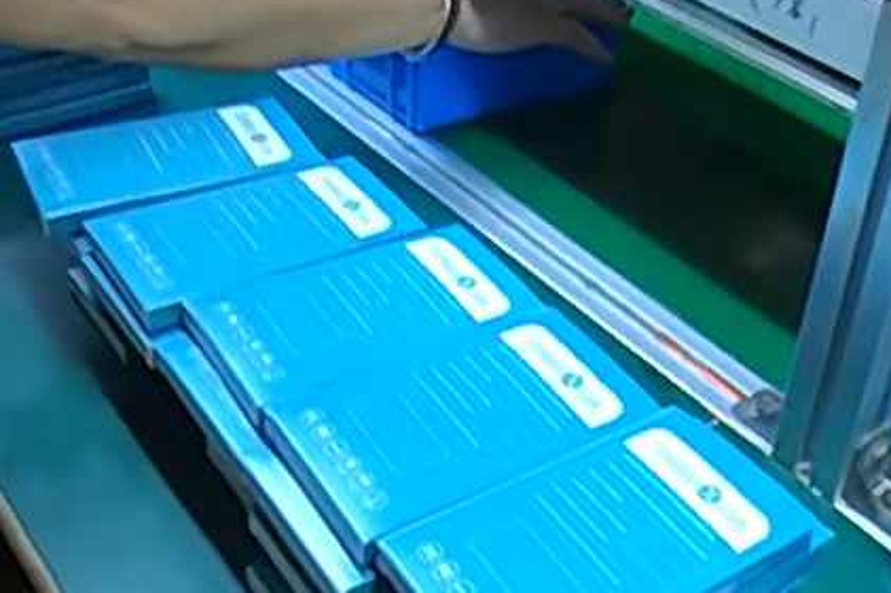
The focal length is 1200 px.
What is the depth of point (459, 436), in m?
0.461
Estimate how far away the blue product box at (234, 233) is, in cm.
55.9
